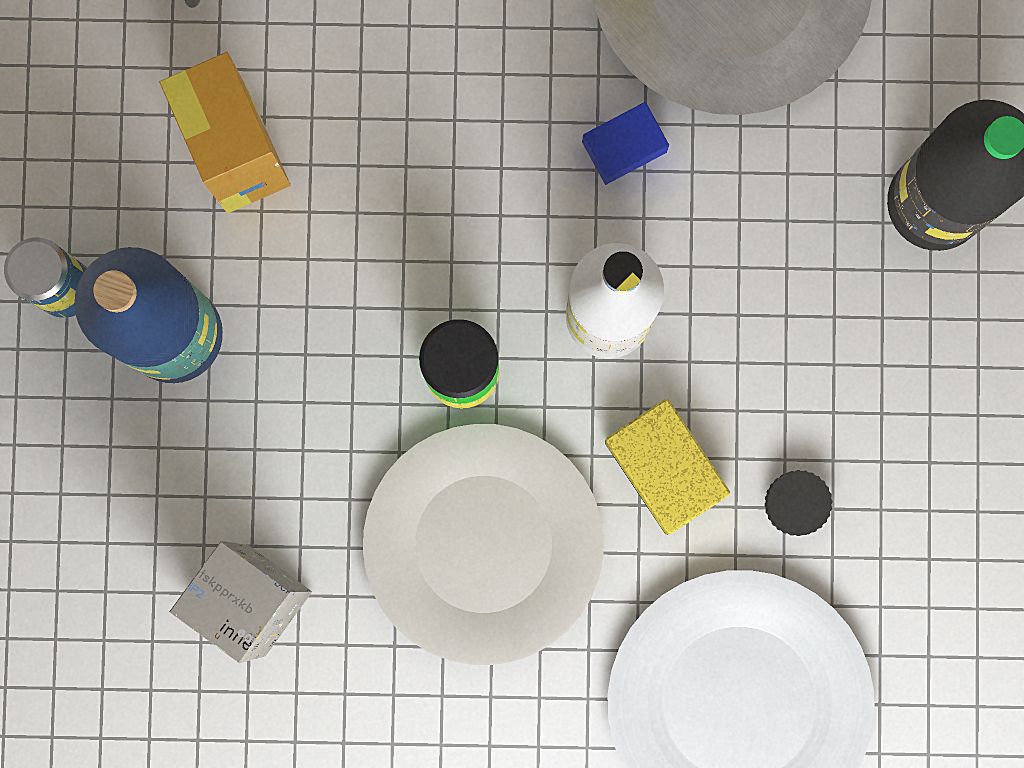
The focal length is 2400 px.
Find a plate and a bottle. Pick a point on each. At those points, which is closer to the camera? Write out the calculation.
Plate: at (483, 544), depth ≈ 209.7 cm
Bottle: at (960, 176), depth ≈ 187.2 cm
Comparison: 187.2 < 209.7
Closer: bottle
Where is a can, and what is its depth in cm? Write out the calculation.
Position in the image: (44, 275)
Edge pixels: (31, 302), (61, 249)
Apparent span = √((61 - 31)² + (302 - 249)²) = 61 px
Physical span ≈ 5.1 cm
Distance = focal length × physical span / apparent span = 2400 × 5.1 / 61 = 200.7 cm
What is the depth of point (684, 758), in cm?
208.0
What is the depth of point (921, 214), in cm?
201.0
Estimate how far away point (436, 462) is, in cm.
209.6
